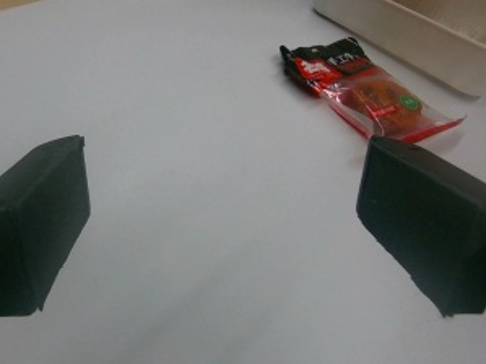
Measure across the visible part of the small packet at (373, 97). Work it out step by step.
Physical span ≈ 14.5 cm
Edges: (305, 47), (426, 137)
Span in pixels = √((426 − 305)² + (137 − 47)²) = 151 px
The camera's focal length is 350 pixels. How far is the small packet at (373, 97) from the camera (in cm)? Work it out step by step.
Depth = focal length × physical span ÷ span in pixels = 350 × 14.5 ÷ 151 = 33.6 cm
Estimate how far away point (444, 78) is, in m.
0.350
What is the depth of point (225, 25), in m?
0.384
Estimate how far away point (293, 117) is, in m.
0.302
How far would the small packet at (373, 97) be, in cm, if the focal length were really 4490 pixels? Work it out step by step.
Depth = focal length × physical span ÷ span in pixels = 4490 × 14.5 ÷ 151 = 431.2 cm
